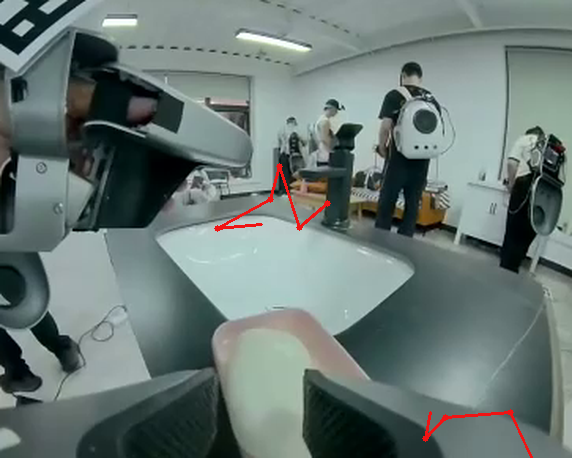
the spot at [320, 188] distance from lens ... 9 feet
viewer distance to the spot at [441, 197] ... 9 feet
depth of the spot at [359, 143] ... 13 feet
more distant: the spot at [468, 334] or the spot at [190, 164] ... The spot at [468, 334]
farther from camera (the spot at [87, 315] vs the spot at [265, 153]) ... The spot at [265, 153]
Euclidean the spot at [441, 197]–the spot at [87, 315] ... 12 feet
